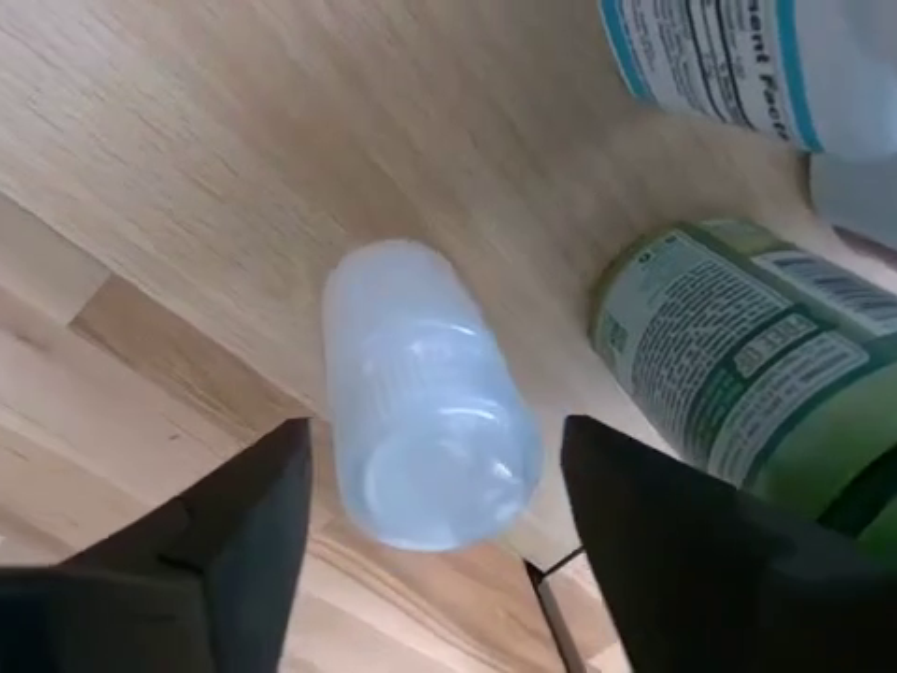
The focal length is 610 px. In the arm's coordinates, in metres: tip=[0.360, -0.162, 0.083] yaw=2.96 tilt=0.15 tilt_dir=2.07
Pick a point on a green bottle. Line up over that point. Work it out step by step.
Green bottle: pixel (768, 374)
Going straight down, the gripper lands at: (449, 438)
Gap right in the picture ≈ 0.051 m
Gap up in the picture ≈ 0.015 m
Picture right, in the arm's axes = (cos(yaw), sin(yaw)) = (cos(2.96), sin(2.96)) = (-0.984, 0.181)
Picture up, in the arm's axes = (-sin(yaw), cos(yaw)) = (-0.181, -0.984)
Move = gap right * picture right + gap up * picture up = 0.051 * (-0.984, 0.181) + 0.015 * (-0.181, -0.984) = (-0.053, -0.006) m
New position = tip + move = (0.360, -0.162) + (-0.053, -0.006) = (0.307, -0.168) m
Length of the move = sqrt((-0.053)^2 + (-0.006)^2) = 0.053 m
Lined up before moving (within 0.02 m)? 0.053 >= 0.02, so no
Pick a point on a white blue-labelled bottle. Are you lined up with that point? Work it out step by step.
White blue-labelled bottle: pixel (752, 68)
Going straight down, the gripper lands at: (449, 438)
Gap right in the picture ≈ 0.037 m
Gap up in the picture ≈ 0.062 m
Picture right, in the arm's axes = (cos(yaw), sin(yaw)) = (cos(2.96), sin(2.96)) = (-0.984, 0.181)
Picture up, in the arm's axes = (-sin(yaw), cos(yaw)) = (-0.181, -0.984)
Move = gap right * picture right + gap up * picture up = 0.037 * (-0.984, 0.181) + 0.062 * (-0.181, -0.984) = (-0.048, -0.054) m
New position = tip + move = (0.360, -0.162) + (-0.048, -0.054) = (0.312, -0.216) m
Length of the move = sqrt((-0.048)^2 + (-0.054)^2) = 0.072 m
Lined up (within 0.02 m)? 0.072 >= 0.02, so no
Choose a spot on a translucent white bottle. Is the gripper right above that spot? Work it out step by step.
Translucent white bottle: pixel (423, 404)
Going straight down, the gripper lands at: (449, 438)
Gap right in the picture ≈ -0.007 m
Gap up in the picture ≈ 0.015 m
Picture right, in the arm's axes = (cos(yaw), sin(yaw)) = (cos(2.96), sin(2.96)) = (-0.984, 0.181)
Picture up, in the arm's axes = (-sin(yaw), cos(yaw)) = (-0.181, -0.984)
Move = gap right * picture right + gap up * picture up = -0.007 * (-0.984, 0.181) + 0.015 * (-0.181, -0.984) = (0.004, -0.016) m
New position = tip + move = (0.360, -0.162) + (0.004, -0.016) = (0.364, -0.178) m
Length of the move = sqrt(0.004^2 + (-0.016)^2) = 0.016 m
Lined up (within 0.02 m)? 0.016 < 0.02, so yes
